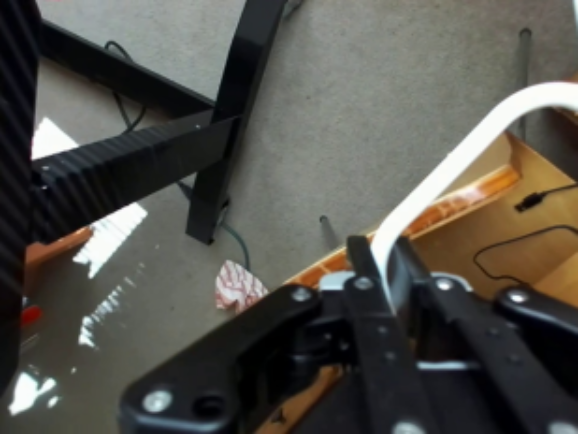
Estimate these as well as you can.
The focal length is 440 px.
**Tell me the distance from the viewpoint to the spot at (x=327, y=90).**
Close to 1.003 m.

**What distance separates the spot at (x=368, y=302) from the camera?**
The camera is 0.117 m from the spot at (x=368, y=302).

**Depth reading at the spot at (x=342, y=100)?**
Around 0.998 m.

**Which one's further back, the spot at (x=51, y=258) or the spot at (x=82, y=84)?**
I think the spot at (x=51, y=258).

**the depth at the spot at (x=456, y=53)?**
It's about 0.885 m away.

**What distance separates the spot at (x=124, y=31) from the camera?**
Approximately 1.134 m.

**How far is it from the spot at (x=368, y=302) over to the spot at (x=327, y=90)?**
Looks like 0.941 m.

